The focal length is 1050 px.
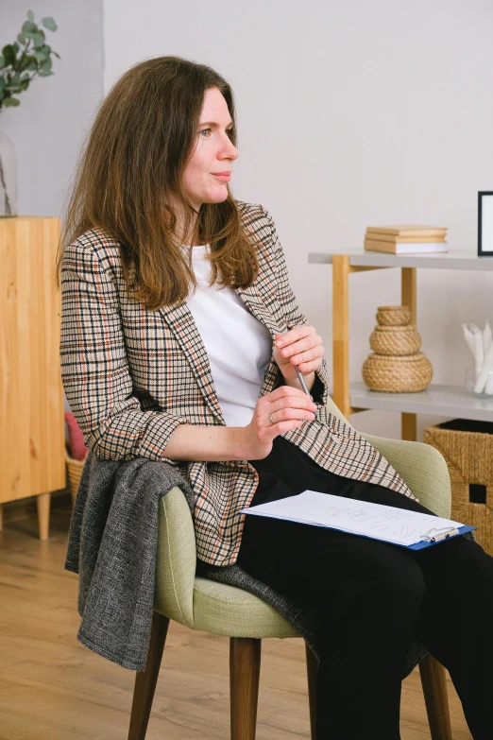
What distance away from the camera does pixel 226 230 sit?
5.90 ft

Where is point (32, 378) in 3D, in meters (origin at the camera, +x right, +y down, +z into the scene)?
(-0.64, 0.03, 3.14)

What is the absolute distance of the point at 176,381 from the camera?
5.48ft

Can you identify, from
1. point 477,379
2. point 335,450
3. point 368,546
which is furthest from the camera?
point 477,379

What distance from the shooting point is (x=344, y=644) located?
144cm

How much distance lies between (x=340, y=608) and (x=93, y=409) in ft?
1.60

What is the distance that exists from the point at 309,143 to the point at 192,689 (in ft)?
5.61

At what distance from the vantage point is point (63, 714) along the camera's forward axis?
2.10 metres

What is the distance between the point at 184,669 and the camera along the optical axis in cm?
230

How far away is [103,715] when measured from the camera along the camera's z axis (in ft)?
6.88

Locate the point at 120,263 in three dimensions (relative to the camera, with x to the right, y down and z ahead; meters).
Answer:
(-0.20, -0.17, 1.67)

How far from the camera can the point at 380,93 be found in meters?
3.03

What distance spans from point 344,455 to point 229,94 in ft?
2.12

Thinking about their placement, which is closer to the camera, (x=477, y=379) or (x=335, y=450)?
(x=335, y=450)

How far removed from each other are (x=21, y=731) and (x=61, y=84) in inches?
89.6

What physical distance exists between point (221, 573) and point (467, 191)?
1.70 m

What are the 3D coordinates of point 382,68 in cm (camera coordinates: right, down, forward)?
(39, -87, 302)

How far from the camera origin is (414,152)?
3006mm

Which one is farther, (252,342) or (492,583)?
(252,342)

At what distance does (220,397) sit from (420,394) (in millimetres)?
1177

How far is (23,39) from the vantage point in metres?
3.15

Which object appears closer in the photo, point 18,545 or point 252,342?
point 252,342

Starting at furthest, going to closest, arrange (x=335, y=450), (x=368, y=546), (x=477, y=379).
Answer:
(x=477, y=379) > (x=335, y=450) > (x=368, y=546)
